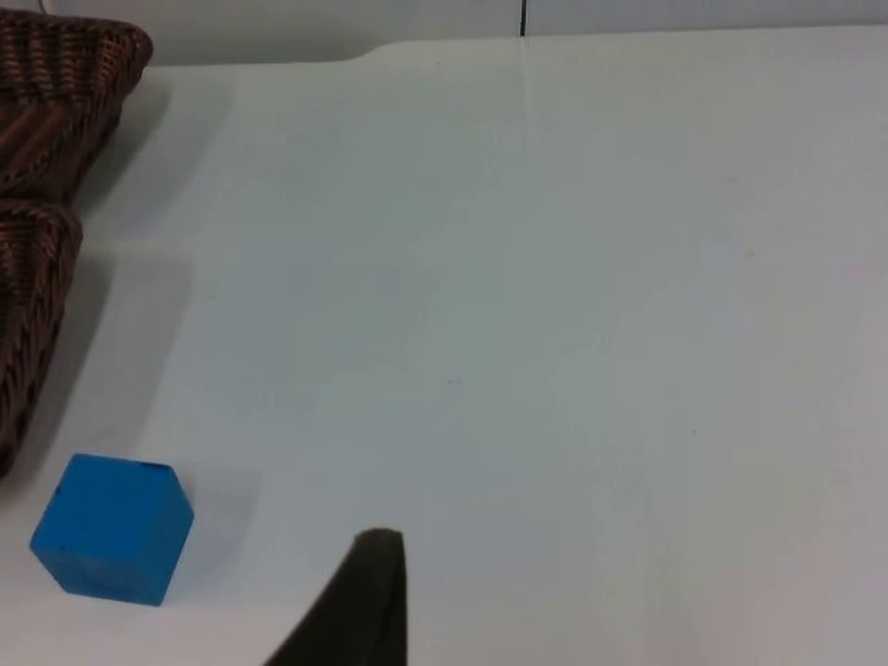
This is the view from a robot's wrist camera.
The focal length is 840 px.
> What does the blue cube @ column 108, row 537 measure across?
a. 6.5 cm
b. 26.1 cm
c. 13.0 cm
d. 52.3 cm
a
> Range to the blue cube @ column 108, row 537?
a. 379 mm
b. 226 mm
a
